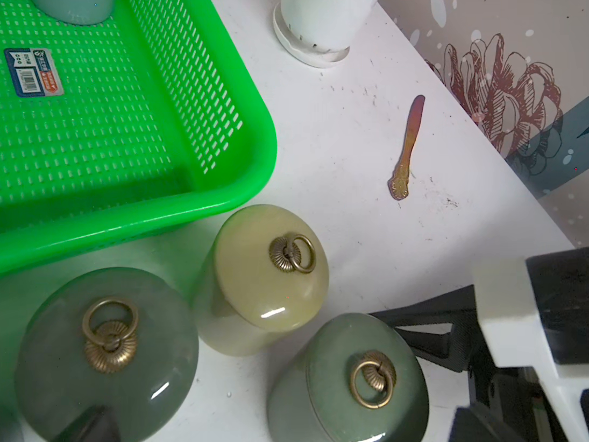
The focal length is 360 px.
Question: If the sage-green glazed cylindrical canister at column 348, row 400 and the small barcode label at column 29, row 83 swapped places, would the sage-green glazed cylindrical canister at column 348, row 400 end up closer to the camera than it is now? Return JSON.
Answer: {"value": "no"}

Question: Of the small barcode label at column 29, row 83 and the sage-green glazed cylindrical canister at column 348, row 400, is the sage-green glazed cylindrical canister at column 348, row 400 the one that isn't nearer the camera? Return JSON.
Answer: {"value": "no"}

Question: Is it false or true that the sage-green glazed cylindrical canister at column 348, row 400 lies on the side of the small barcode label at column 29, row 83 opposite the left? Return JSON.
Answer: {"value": "true"}

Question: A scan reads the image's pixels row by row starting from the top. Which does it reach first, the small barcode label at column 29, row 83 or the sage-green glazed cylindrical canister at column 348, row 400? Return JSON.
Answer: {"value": "the small barcode label"}

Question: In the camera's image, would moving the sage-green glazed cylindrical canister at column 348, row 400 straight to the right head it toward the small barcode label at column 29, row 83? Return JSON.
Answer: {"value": "no"}

